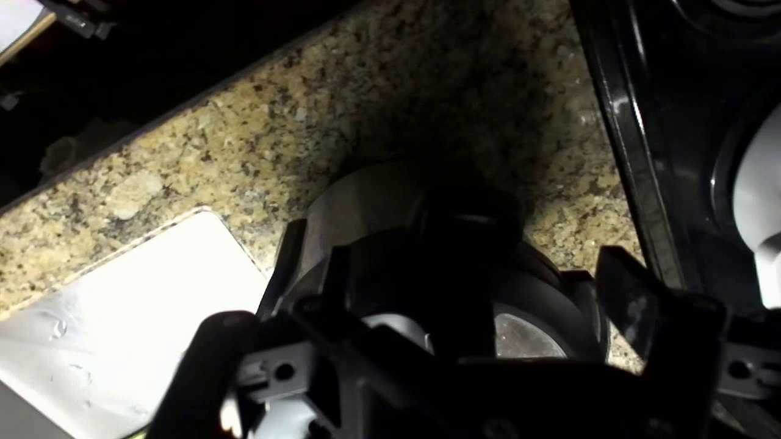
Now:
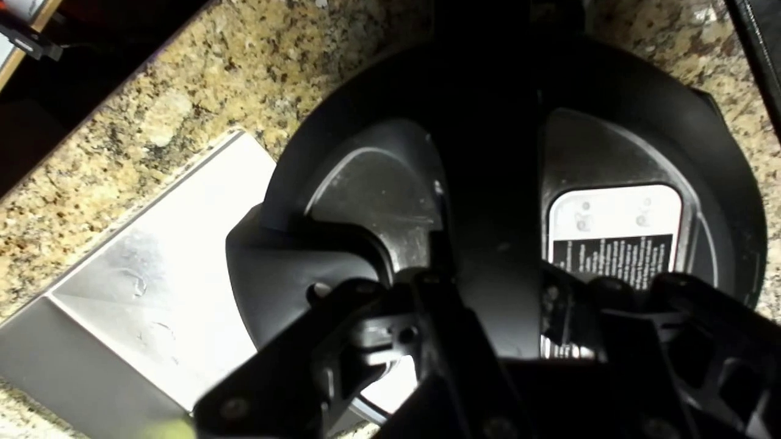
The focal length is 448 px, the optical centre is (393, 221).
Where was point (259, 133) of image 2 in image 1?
[225, 216]
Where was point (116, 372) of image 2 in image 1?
[18, 416]
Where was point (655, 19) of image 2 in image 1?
[565, 166]
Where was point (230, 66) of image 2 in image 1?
[207, 157]
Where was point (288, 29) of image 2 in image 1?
[266, 134]
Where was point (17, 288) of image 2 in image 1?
out of view
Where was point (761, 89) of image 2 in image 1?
[635, 225]
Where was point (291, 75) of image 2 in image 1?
[264, 172]
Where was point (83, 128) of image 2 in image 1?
[42, 195]
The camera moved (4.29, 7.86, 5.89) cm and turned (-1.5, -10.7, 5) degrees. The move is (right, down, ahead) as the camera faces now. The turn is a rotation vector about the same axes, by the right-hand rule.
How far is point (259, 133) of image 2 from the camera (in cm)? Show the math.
In image 1: (225, 216)
Lens distortion: small
Corrected for the turn = (225, 216) rotated by (1.5, 10.7, -5) degrees = (315, 215)
Parallax in y = 215 − 133 = 82 px
Pixels from centre = 215 − 221 = -6 px
Depth = (focal length × move down − pixels from centre × move ahead) / parallax = (448 × 7.86 − (-6) × 5.89) / 82 = (3521.28 − (-35.34)) / 82 = 3556.62 / 82 = 43.4 cm
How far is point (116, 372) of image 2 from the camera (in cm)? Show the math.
In image 1: (18, 416)
Lens distortion: small
Corrected for the turn = (18, 416) rotated by (1.5, 10.7, -5) degrees = (160, 405)
Parallax in x = 160 − 116 = 44 px
Pixels from centre = 160 − 393 = -233 px
Depth = (focal length × move right − pixels from centre × move ahead) / parallax = (448 × 4.29 − (-233) × 5.89) / 44 = (1921.92 − (-1372.37)) / 44 = 3294.29 / 44 = 74.9 cm
